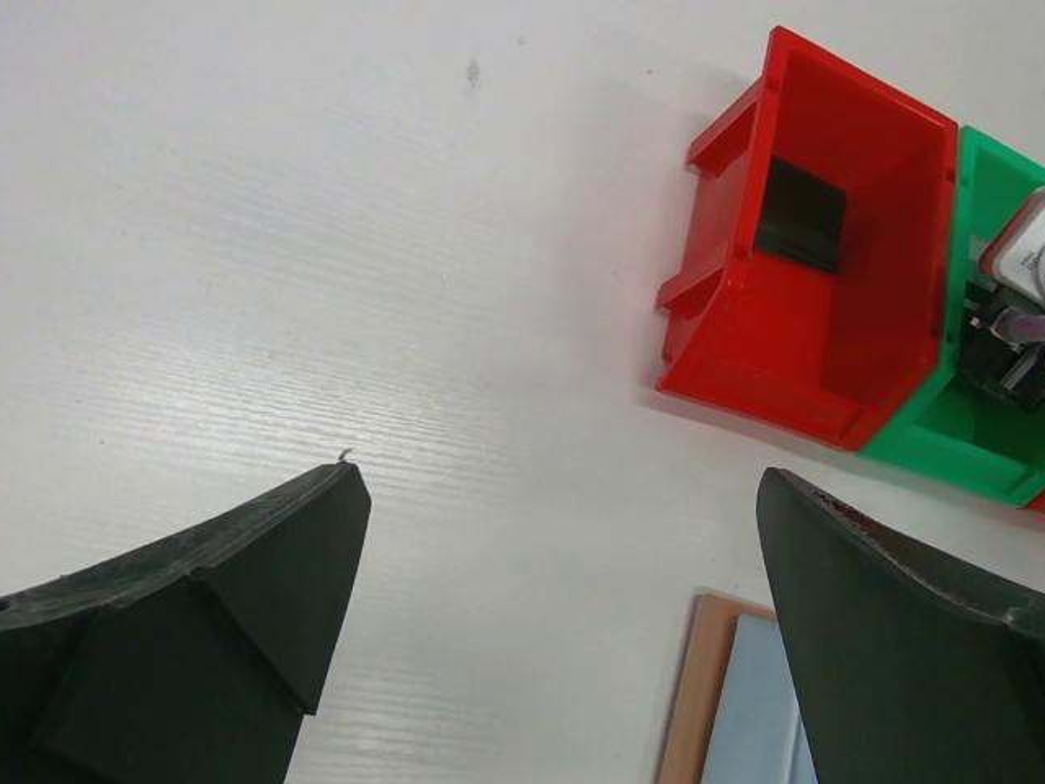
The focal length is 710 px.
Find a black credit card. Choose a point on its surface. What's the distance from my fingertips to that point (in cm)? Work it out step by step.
Where the fingertips would meet: pixel (558, 479), depth ≈ 14.9 cm
Black credit card: pixel (804, 216), depth ≈ 41.5 cm
Forward = object depth - fingertip depth = 41.5 - 14.9 = 26.6 cm
Right of the fingertips ≈ 13.5 cm
Down from the fingertips ≈ -12.4 cm
Distance = sqrt(forward^2 + right^2 + down^2) = sqrt(26.6^2 + 13.5^2 + (-12.4)^2) = 32.3 cm
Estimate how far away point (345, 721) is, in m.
0.295
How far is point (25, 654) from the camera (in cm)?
6.0
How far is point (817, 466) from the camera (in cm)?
40.0
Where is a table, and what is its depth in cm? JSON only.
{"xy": [560, 477], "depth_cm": 34.5}
